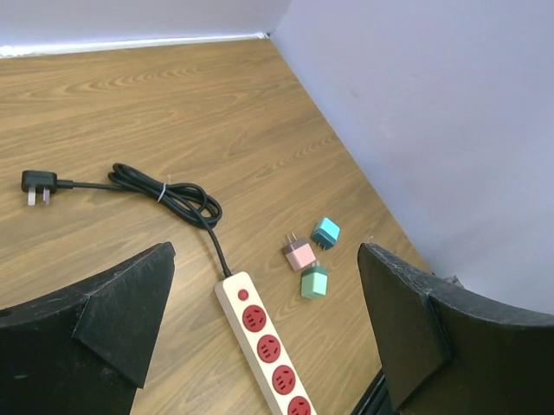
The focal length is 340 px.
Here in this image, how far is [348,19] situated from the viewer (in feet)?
2.353

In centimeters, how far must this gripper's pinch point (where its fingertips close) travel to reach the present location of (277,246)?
42.7

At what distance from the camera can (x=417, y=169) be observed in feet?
2.441

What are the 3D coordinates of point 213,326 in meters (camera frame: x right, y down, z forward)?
(-0.090, 0.156, 0.462)

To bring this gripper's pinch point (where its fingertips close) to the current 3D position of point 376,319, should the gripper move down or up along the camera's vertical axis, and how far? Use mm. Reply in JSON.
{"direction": "down", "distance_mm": 25}

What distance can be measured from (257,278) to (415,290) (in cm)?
45.1

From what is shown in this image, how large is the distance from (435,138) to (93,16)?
0.650 m

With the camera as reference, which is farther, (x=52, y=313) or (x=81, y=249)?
(x=81, y=249)

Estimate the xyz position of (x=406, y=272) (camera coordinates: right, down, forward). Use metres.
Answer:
(0.040, 0.019, 0.106)

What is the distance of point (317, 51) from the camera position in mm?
792

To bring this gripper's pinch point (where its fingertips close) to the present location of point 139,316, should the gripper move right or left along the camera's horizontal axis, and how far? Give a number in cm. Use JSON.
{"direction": "left", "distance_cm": 4.2}

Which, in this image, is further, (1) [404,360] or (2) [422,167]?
(2) [422,167]

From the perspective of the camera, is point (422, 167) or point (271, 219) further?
point (422, 167)

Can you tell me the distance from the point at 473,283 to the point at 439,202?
0.208m

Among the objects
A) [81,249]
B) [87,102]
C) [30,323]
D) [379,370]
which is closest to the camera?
[30,323]

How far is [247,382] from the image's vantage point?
0.454 metres

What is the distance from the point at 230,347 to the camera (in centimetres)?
46.2

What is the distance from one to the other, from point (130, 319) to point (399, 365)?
0.086m

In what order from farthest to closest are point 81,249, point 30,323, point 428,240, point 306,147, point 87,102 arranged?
point 428,240
point 306,147
point 87,102
point 81,249
point 30,323

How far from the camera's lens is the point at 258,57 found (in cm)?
76.4

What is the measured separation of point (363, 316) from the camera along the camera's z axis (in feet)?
2.013

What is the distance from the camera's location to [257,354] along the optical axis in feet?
1.470

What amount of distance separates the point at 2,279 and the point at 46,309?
37.5 cm

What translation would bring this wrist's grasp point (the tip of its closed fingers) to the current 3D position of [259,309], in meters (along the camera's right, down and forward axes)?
(-0.023, 0.120, 0.324)

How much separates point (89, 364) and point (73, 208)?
1.330 feet

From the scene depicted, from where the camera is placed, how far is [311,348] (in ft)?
1.735

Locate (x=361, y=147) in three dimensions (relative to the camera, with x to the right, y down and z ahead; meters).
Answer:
(0.196, -0.156, 0.811)
